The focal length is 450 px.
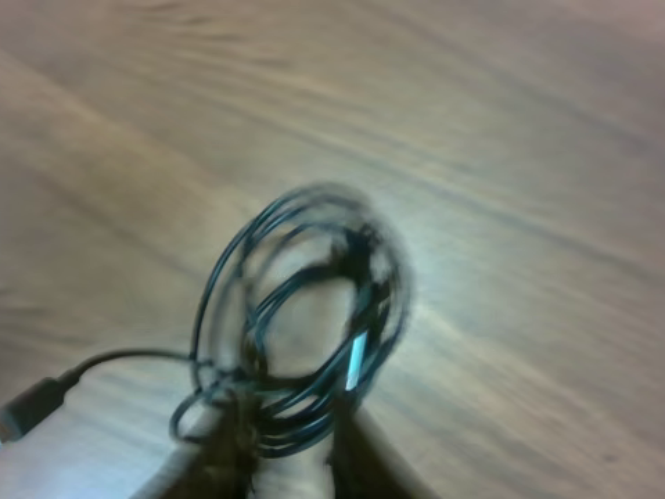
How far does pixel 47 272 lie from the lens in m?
0.35

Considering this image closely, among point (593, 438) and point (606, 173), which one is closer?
point (593, 438)

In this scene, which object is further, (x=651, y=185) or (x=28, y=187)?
(x=651, y=185)

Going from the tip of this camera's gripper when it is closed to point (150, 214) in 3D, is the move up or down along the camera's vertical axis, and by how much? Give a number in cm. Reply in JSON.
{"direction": "up", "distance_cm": 6.4}

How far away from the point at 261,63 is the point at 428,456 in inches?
13.91

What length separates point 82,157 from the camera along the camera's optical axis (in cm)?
36.6

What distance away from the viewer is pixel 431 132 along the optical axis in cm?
39.0

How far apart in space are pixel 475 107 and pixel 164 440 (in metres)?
0.38

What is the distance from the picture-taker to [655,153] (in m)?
0.40

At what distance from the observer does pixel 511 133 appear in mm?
395

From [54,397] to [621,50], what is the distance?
1.844ft

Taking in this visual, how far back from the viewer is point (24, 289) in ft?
1.14

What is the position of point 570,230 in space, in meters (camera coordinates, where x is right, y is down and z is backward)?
(0.196, -0.016, -0.387)

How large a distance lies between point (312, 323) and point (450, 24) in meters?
0.29

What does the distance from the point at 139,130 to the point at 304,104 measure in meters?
0.14

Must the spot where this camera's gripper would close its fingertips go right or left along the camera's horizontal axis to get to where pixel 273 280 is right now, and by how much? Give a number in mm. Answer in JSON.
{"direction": "left", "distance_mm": 40}

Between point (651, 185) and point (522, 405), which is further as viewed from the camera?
point (651, 185)

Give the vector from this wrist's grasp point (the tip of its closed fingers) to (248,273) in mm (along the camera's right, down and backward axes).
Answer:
(-60, -15, -265)

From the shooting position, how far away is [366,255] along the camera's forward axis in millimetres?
368

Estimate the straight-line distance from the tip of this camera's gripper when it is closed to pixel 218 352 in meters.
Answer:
0.28

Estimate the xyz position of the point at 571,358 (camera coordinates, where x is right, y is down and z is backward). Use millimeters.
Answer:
(190, 87, -373)

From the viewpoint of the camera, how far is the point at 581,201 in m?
0.39

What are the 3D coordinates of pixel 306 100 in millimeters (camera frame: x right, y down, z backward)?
(-23, -129, -386)

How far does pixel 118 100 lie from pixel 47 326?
0.20 m

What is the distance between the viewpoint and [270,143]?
1.243 feet
